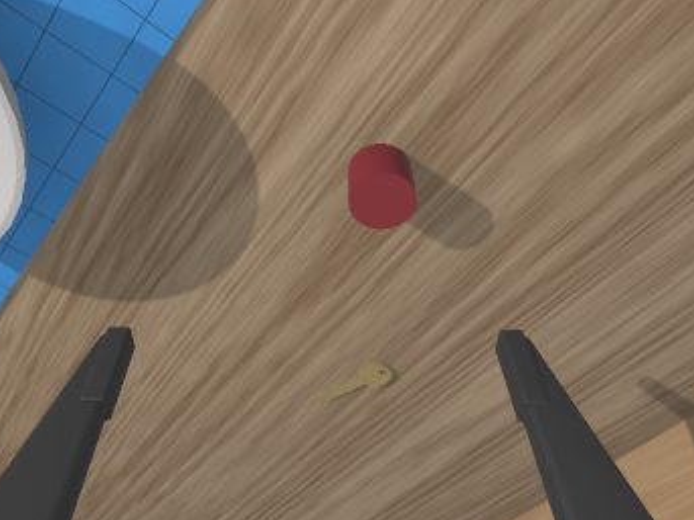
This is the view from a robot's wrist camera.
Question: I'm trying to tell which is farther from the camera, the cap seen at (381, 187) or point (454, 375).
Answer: point (454, 375)

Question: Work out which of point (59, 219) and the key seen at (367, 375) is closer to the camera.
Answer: point (59, 219)

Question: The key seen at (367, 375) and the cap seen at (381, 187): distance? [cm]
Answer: roughly 14.6 centimetres

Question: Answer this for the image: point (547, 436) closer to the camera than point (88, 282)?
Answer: yes

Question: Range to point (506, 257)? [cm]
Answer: roughly 30.1 centimetres

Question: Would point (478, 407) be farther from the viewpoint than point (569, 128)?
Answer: yes

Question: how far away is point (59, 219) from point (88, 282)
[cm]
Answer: roughly 4.1 centimetres

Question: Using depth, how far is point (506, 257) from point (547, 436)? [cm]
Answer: roughly 18.3 centimetres

